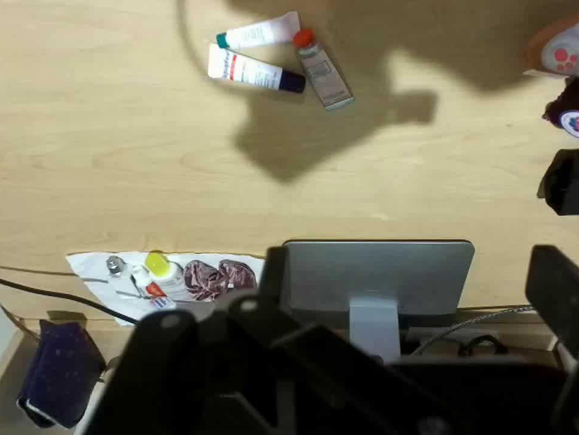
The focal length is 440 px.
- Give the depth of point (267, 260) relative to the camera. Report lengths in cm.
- Point (267, 260) sits about 14.6 centimetres away.
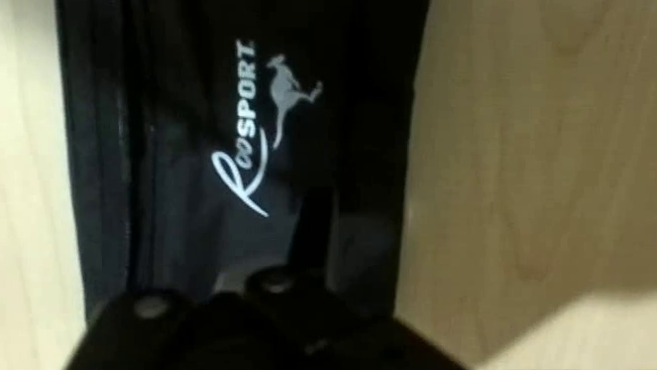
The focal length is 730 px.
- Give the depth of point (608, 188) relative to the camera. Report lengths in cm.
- Point (608, 188) sits about 27.0 centimetres away.
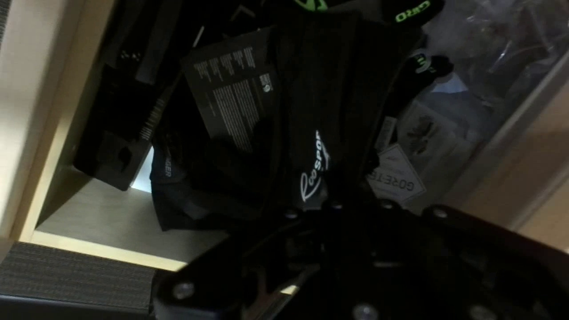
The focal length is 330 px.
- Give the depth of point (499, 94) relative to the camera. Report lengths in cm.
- Point (499, 94) sits about 28.6 centimetres away.
